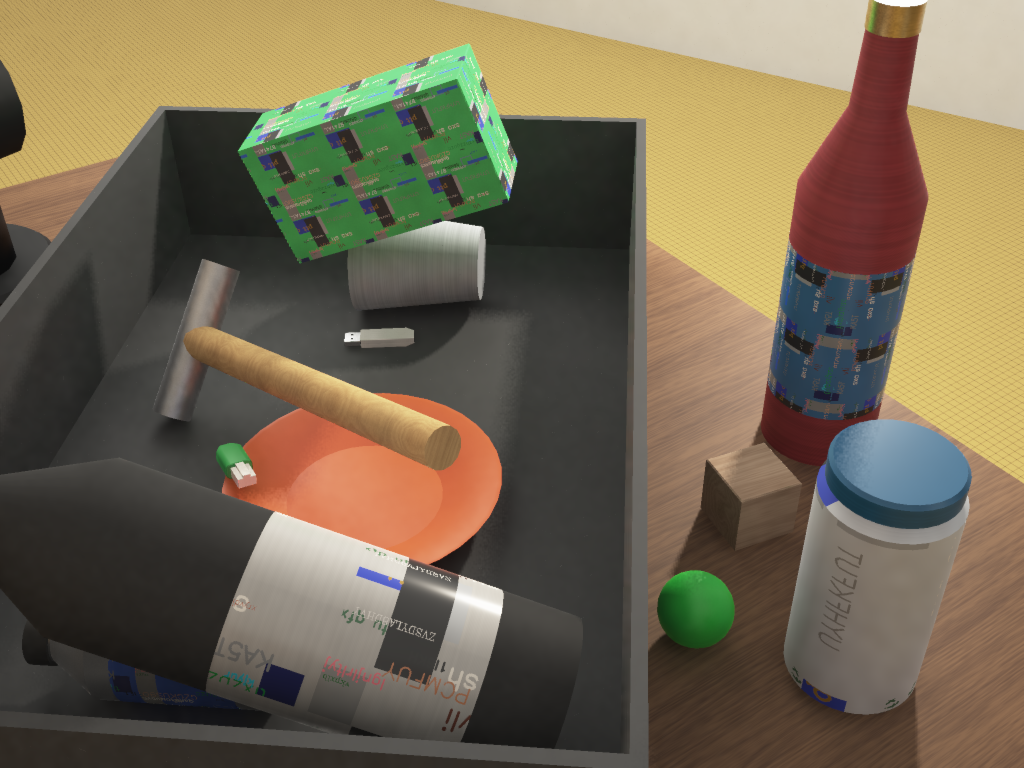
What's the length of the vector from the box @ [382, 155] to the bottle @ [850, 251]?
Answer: 31.6cm
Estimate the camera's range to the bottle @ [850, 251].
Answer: 67.6cm
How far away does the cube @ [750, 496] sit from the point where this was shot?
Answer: 69.1cm
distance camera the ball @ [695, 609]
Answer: 62.8cm
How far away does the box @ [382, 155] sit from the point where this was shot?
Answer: 78.9cm
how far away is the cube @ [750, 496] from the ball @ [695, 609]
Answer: 9.4cm
